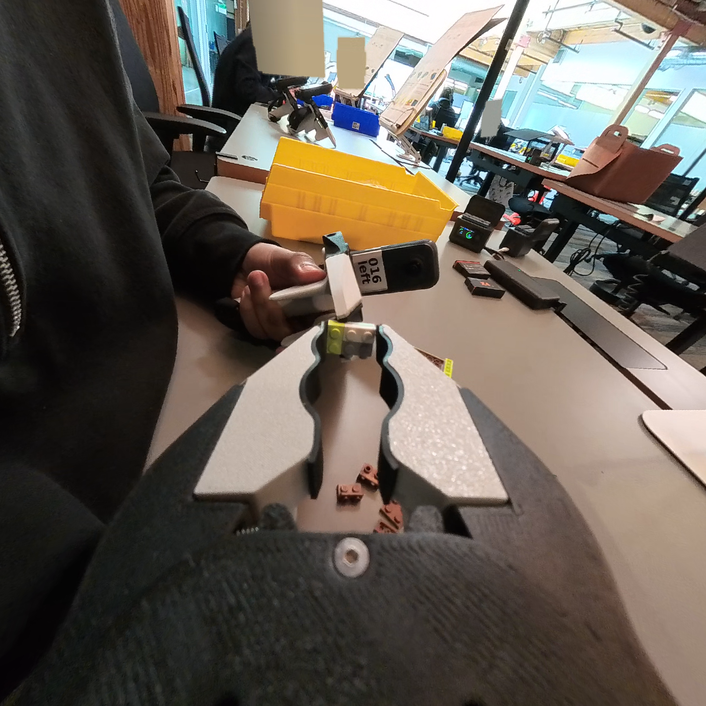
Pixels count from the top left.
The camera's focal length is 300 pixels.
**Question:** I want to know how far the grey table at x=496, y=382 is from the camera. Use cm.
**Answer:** 32.3 centimeters

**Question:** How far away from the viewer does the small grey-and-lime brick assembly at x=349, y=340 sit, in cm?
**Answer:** 14.3 centimeters

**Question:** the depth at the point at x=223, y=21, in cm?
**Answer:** 432.1 centimeters

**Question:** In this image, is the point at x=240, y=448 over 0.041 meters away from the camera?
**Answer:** Yes

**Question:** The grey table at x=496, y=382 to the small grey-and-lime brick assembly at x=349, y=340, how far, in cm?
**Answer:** 24.3 centimeters

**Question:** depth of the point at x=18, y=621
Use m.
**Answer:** 0.105 meters

